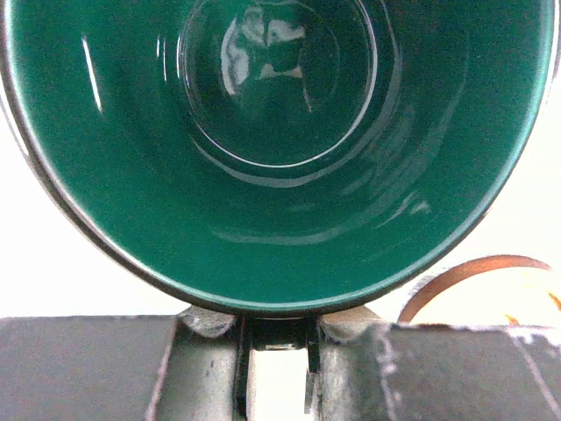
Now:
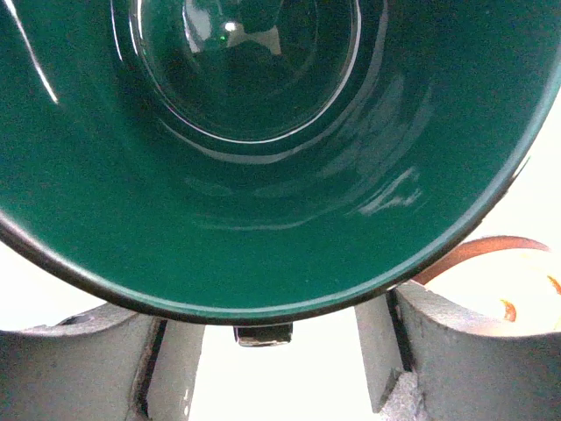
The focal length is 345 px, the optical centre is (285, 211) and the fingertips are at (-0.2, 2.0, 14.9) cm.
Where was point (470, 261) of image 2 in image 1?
[475, 277]
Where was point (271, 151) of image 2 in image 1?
[296, 174]
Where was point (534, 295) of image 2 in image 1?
[536, 310]
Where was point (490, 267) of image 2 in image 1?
[494, 283]
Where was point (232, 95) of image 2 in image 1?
[262, 126]
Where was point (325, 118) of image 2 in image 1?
[344, 146]
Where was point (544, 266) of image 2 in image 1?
[545, 284]
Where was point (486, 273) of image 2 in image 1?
[490, 288]
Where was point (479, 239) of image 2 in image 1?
[485, 257]
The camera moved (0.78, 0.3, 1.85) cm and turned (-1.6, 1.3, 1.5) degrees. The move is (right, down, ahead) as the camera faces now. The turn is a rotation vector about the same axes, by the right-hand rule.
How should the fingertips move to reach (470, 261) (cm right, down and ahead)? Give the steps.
Match in image 1: (475, 277)
Lens distortion: small
Corrected for the turn = (475, 277) rotated by (1.6, -1.3, -1.5) degrees = (466, 262)
Disparity in x = 466 - 470 = -4 px, too small to triangulate
Depth ≈ 17.2 cm
Right of the camera = (x - centre x) × depth / focal length = (470 - 285) × 17.2 / 345 = 9.2 cm
Down from the camera = (y - centre y) × depth / focal length = (261 - 211) × 17.2 / 345 = 2.5 cm
From the fingertips = (right, down, depth) - fingertips = (9.2, 2.5, 17.2) - (-0.2, 2.0, 14.9) = (9.4, 0.5, 2.3) cm
Between the fingers? no
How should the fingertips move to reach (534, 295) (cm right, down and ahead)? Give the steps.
Match in image 1: (536, 310)
Lens distortion: small
Corrected for the turn = (536, 310) rotated by (1.6, -1.3, -1.5) degrees = (525, 292)
Disparity in x = 525 - 534 = -9 px, too small to triangulate
Depth ≈ 18.6 cm
Right of the camera ≈ 13.6 cm
Down from the camera ≈ 4.6 cm
From the fingertips = (right, down, depth) - fingertips = (13.6, 4.6, 18.6) - (-0.2, 2.0, 14.9) = (13.8, 2.6, 3.7) cm
Between the fingers? no
